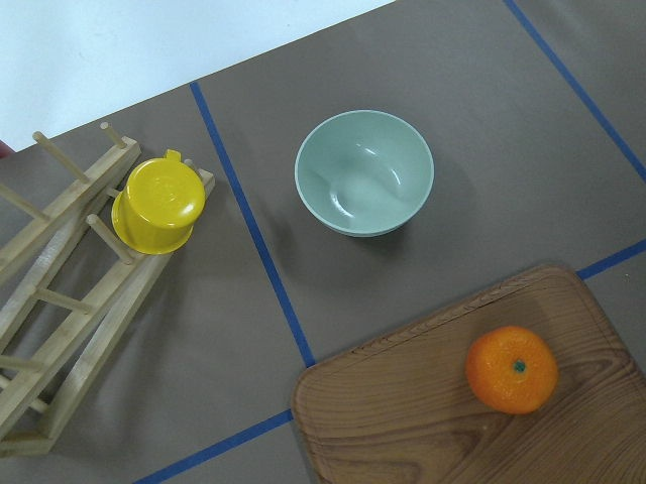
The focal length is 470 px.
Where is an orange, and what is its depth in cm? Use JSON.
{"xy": [512, 370], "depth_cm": 37.4}
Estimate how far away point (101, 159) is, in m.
0.51
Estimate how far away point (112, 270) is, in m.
0.43
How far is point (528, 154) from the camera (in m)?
0.51
